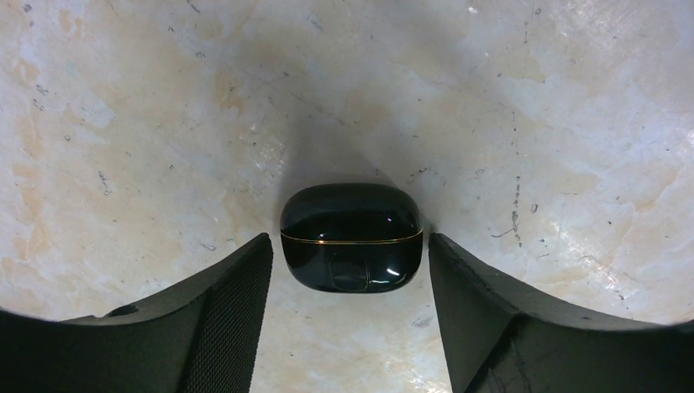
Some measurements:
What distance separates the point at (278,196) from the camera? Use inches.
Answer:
Approximately 5.9 inches
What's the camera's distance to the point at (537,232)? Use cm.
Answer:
Approximately 14.4 centimeters
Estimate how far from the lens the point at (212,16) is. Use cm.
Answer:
Approximately 11.9 centimeters
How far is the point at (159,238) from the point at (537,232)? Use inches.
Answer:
Approximately 6.5 inches
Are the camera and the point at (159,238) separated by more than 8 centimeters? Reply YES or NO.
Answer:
YES
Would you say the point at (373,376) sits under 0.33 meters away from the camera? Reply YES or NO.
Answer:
YES
